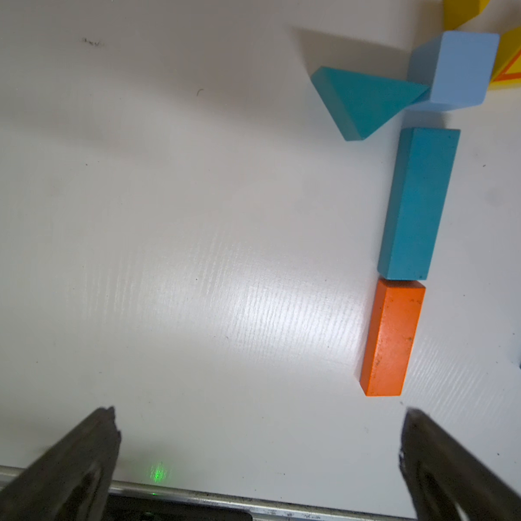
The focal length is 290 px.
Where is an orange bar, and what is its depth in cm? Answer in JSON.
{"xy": [397, 305], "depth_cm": 20.5}
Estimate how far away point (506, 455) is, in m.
0.279
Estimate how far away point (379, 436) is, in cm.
26.4
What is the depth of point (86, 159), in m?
0.179
